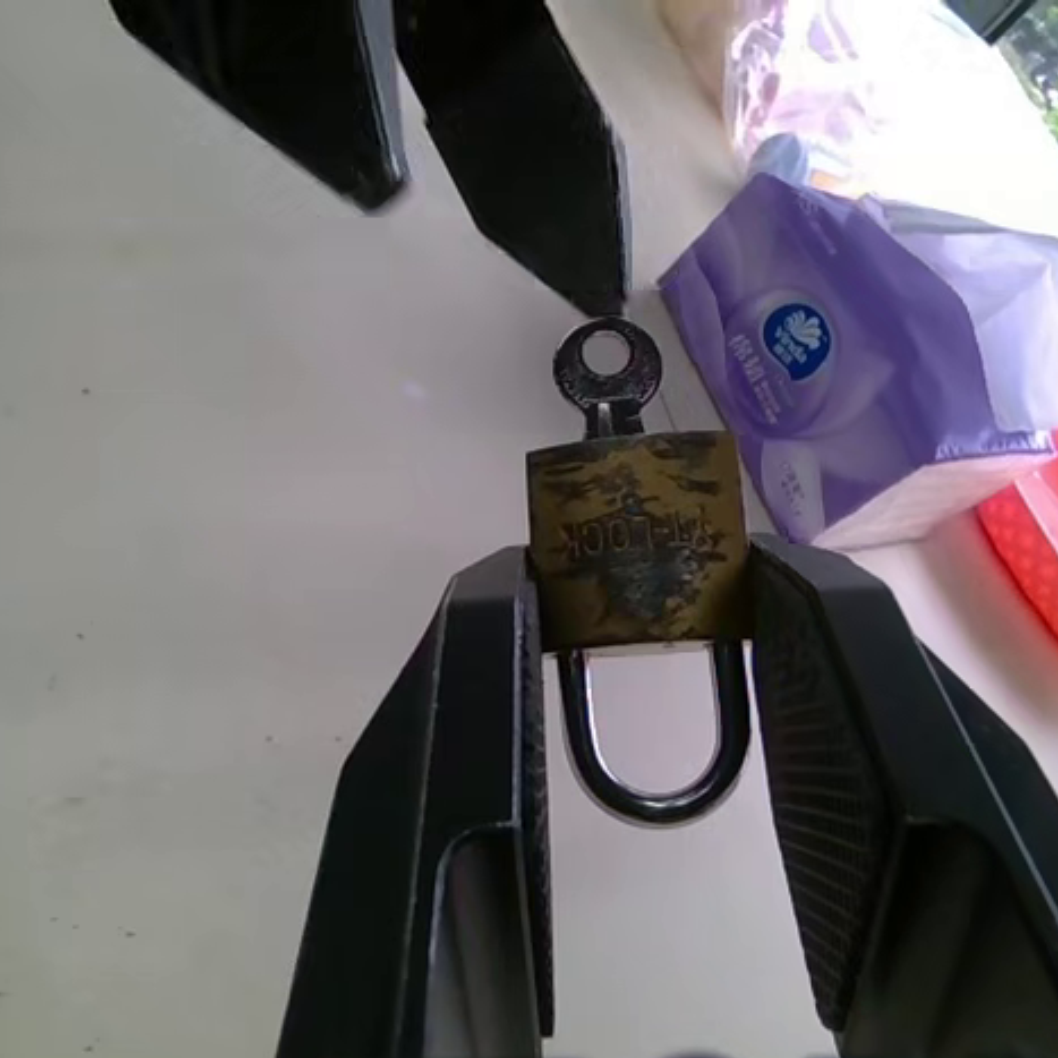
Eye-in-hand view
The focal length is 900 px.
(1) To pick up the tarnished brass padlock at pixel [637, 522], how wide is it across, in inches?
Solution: Around 0.9 inches
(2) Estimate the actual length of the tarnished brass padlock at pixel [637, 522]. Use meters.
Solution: Around 0.064 meters
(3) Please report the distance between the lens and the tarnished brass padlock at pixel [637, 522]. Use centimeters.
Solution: Around 9.7 centimeters
